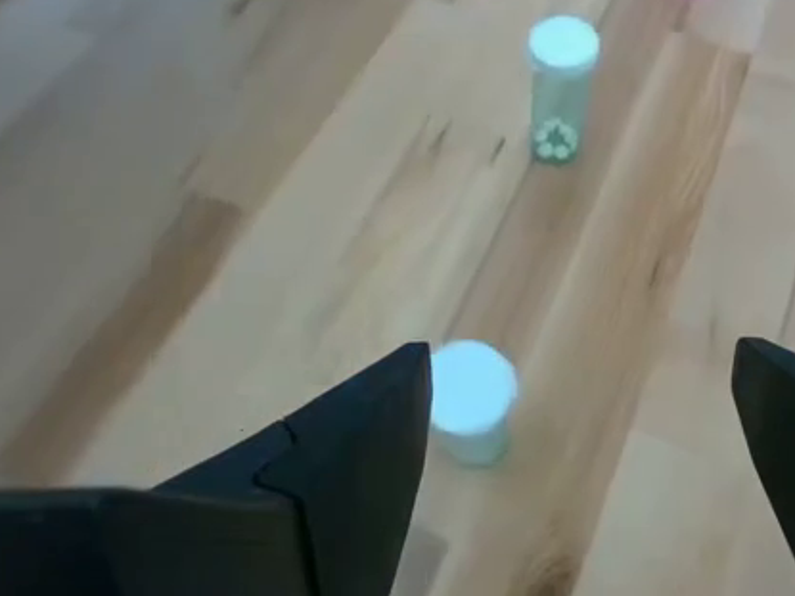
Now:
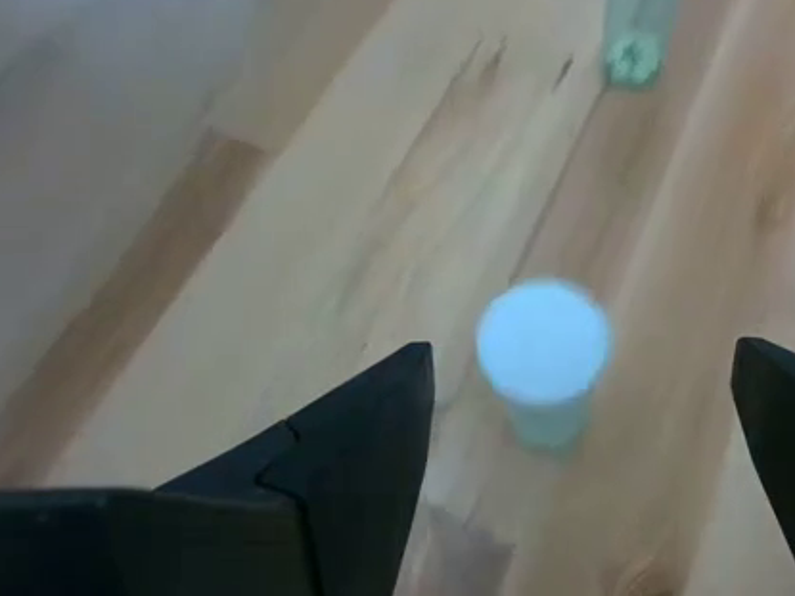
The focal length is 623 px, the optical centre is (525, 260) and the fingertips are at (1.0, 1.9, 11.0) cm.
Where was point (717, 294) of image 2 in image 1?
[617, 337]
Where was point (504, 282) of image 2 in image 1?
[447, 325]
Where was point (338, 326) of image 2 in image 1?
[311, 361]
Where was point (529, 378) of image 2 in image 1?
[459, 411]
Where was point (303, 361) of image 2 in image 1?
[282, 390]
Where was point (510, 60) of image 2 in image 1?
[453, 138]
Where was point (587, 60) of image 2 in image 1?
[517, 139]
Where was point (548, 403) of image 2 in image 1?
[473, 431]
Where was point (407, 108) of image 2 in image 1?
[366, 175]
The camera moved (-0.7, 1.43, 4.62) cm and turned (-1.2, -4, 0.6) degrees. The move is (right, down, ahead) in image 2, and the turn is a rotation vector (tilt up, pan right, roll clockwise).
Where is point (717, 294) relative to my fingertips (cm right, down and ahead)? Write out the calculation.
In image 1: (617, 337)
Lens distortion: small
Corrected for the turn = (617, 337) rotated by (1.2, 4, -0.6) degrees = (662, 323)
Disparity in x = 662 - 717 = -55 px
Pixels from centre = 662 - 525 = 137 px
Depth = (focal length · move right - pixels from centre · move ahead) / disparity = (623 · (-0.7) - 137 · 4.62) / (-55) = (-436.1 - 632.94) / (-55) = -1069.04 / (-55) = 19.4 cm
Right of the camera = (x - centre x) · depth / focal length = (717 - 525) · 19.4 / 623 = 6.0 cm
Down from the camera = (y - centre y) · depth / focal length = (294 - 260) · 19.4 / 623 = 1.1 cm
From the fingertips = (right, down, depth) - fingertips = (6.0, 1.1, 19.4) - (1.0, 1.9, 11.0) = (5.0, -0.8, 8.4) cm
Between the fingers? no
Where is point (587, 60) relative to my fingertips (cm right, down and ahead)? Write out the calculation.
In image 1: (517, 139)
Lens distortion: small
Corrected for the turn = (517, 139) rotated by (1.2, 4, -0.6) degrees = (559, 125)
Disparity in y = 125 - 60 = 65 px
Pixels from centre = 125 - 260 = -135 px
Depth = (focal length · move down - pixels from centre · move ahead) / disparity = (623 · 1.43 - (-135) · 4.62) / 65 = (890.89 - (-623.7)) / 65 = 1514.59 / 65 = 23.3 cm
Right of the camera = (x - centre x) · depth / focal length = (587 - 525) · 23.3 / 623 = 2.3 cm
Down from the camera = (y - centre y) · depth / focal length = (60 - 260) · 23.3 / 623 = -7.5 cm
From the fingertips = (right, down, depth) - fingertips = (2.3, -7.5, 23.3) - (1.0, 1.9, 11.0) = (1.3, -9.4, 12.3) cm
Between the fingers? no
